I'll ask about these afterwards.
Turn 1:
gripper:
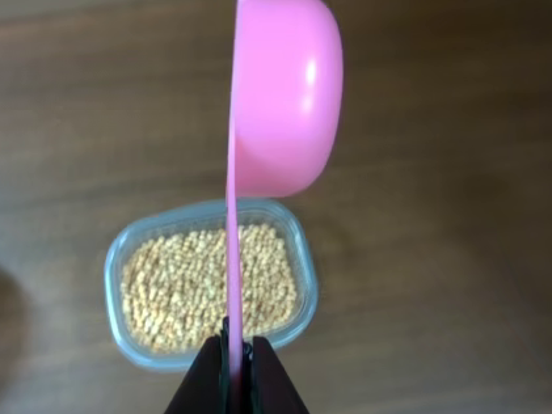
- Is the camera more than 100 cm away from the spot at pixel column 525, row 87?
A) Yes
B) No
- B
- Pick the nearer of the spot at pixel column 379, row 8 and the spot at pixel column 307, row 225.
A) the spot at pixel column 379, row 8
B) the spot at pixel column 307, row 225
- B
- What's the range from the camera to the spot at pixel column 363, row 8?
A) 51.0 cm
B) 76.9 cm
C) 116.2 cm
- A
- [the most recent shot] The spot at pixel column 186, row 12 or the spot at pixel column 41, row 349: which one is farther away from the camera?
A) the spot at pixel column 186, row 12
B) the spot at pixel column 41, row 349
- A
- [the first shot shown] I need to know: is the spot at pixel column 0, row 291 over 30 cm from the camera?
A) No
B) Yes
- B
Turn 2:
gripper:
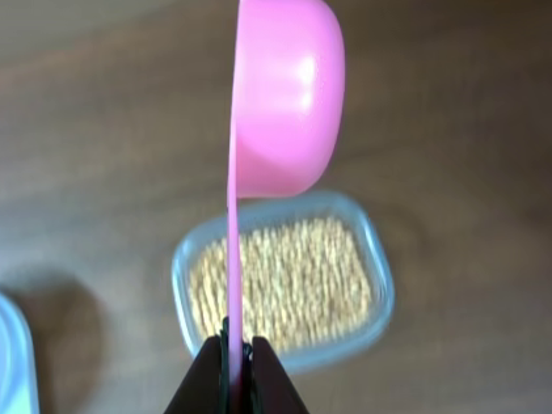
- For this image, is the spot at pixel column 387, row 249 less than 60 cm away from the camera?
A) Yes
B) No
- A
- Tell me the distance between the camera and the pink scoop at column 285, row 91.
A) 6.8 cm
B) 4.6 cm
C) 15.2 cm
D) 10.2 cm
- D
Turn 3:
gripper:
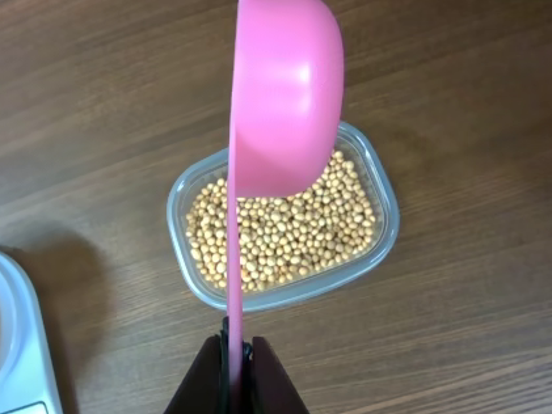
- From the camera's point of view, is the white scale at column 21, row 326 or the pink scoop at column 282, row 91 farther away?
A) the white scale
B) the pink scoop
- A
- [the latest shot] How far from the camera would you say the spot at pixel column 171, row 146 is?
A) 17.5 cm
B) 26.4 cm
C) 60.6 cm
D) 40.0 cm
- D
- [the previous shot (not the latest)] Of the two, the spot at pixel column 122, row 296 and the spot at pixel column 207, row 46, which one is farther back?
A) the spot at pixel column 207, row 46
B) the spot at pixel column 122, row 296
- A
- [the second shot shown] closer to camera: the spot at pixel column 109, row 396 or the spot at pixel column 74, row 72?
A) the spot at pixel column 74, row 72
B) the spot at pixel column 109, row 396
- B
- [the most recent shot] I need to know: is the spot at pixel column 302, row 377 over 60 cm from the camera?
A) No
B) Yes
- A
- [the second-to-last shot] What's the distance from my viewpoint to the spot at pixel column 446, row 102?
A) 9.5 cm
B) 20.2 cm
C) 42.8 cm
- C
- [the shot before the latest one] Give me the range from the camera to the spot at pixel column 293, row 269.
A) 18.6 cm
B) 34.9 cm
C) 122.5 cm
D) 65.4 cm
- B
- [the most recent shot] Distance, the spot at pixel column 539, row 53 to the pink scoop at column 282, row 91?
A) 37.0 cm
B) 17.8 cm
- A
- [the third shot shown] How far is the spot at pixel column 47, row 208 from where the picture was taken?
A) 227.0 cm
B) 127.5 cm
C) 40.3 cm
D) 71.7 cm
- C
